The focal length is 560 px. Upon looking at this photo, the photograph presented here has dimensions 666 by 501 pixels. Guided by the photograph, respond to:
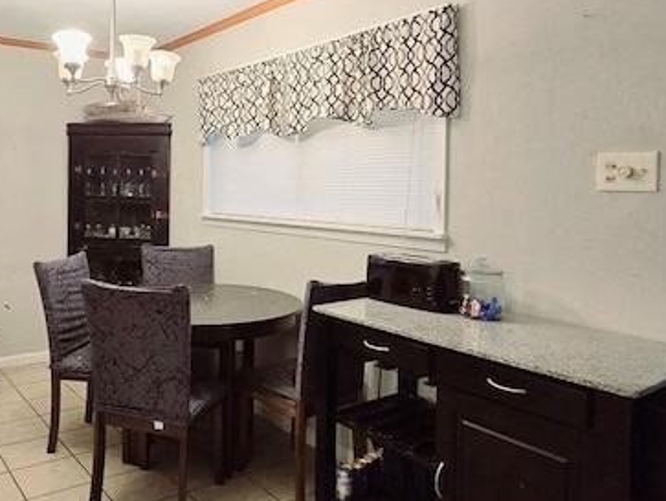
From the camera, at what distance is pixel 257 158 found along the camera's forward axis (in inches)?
142

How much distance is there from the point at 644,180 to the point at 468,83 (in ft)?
2.54

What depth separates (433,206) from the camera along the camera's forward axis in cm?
265

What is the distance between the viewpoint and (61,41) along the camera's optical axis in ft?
7.27

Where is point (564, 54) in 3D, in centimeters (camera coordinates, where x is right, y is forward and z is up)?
(83, 217, 73)

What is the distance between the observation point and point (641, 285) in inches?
81.7

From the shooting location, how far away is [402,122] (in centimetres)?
278

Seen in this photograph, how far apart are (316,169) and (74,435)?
2.01 metres

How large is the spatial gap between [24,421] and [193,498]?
1.33 metres

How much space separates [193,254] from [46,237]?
147 centimetres

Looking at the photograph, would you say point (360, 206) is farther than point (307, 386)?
Yes

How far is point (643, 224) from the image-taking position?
80.9 inches

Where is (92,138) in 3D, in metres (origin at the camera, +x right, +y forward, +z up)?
(-1.91, 4.16, 0.89)

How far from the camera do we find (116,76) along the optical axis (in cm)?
249

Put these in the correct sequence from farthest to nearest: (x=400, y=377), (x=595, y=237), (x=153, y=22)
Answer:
(x=153, y=22), (x=400, y=377), (x=595, y=237)

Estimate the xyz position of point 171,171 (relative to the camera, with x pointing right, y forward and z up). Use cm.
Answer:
(-128, 425, 62)

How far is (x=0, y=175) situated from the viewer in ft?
12.6

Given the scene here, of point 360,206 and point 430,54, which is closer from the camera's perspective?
point 430,54

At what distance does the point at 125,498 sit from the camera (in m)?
2.49

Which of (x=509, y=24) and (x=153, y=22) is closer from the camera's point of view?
(x=509, y=24)

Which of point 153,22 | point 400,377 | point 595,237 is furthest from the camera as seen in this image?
point 153,22

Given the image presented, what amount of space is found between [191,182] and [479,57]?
2.39 m

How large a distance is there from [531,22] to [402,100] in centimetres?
59
